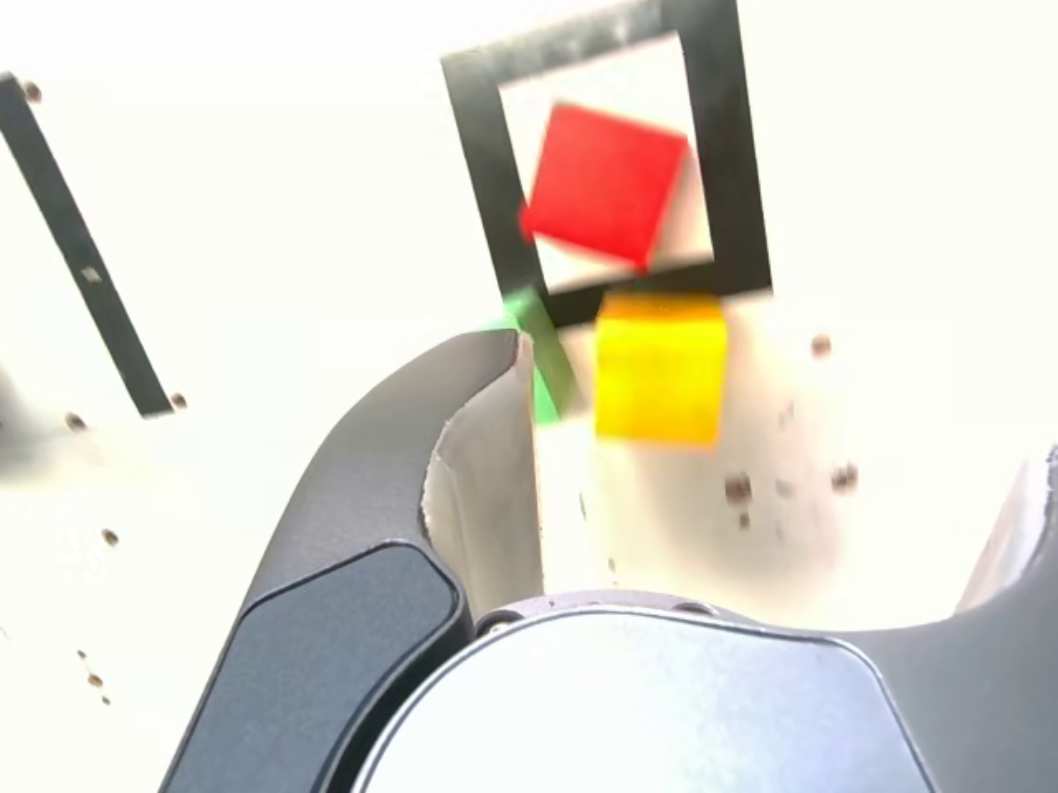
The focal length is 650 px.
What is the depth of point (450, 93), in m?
0.225
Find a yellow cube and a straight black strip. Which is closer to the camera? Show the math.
Yellow cube: at (662, 365), depth ≈ 20.4 cm
Straight black strip: at (73, 250), depth ≈ 27.9 cm
Comparison: 20.4 < 27.9
Closer: yellow cube
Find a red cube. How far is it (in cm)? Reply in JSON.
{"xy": [605, 182], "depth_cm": 18.8}
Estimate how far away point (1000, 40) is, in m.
0.189
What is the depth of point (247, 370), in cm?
28.5
